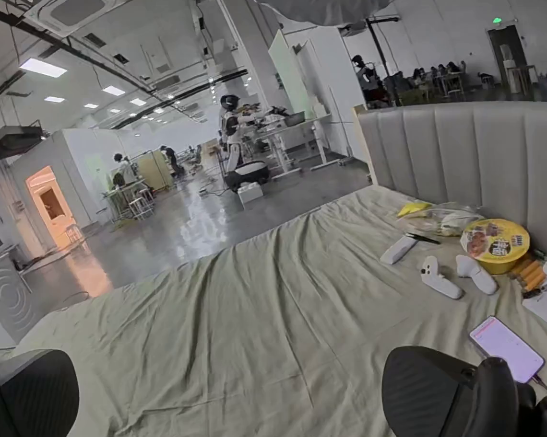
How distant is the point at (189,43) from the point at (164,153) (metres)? ~3.41 metres
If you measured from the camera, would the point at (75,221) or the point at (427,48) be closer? the point at (75,221)
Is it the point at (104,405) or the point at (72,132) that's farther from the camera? the point at (72,132)
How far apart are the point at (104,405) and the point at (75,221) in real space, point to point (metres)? ~7.32 metres
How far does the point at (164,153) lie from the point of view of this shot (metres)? ~6.95 metres
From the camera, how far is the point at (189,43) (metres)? ~6.60 metres
